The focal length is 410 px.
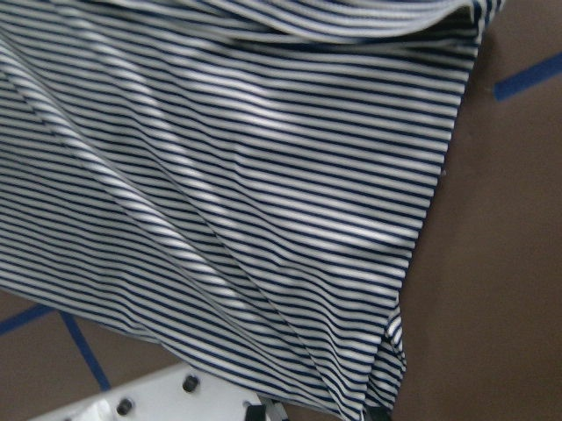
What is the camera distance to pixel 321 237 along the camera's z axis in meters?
0.27

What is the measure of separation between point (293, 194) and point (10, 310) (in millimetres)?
283

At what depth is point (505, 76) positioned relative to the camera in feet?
0.77

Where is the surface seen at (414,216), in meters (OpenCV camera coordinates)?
(0.084, 0.004, 0.256)

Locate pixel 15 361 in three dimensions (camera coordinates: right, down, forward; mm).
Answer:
(-242, 139, 366)

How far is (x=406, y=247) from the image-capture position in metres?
0.26

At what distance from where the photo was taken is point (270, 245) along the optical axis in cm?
28.3

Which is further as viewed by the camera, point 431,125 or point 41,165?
point 41,165

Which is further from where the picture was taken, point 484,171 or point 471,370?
point 471,370

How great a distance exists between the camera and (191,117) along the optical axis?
0.29 metres

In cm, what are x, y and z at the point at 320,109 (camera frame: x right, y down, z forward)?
(2.4, -6.4, 25.9)

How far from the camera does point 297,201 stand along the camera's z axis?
0.27 metres

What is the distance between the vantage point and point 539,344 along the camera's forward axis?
255 mm

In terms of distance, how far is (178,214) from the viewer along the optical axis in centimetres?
30.6

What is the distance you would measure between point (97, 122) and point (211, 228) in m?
0.12

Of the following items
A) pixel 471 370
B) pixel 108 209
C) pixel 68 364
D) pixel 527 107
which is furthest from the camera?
pixel 68 364

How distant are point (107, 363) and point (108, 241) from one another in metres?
0.11

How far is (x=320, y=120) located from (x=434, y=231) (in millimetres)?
101

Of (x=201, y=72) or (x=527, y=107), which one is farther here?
(x=201, y=72)

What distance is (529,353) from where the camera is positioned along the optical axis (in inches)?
10.13

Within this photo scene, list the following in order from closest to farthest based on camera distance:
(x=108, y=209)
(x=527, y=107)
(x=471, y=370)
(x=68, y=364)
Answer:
(x=527, y=107), (x=471, y=370), (x=108, y=209), (x=68, y=364)

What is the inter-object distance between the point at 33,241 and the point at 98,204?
0.08m

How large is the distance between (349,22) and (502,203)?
0.14m
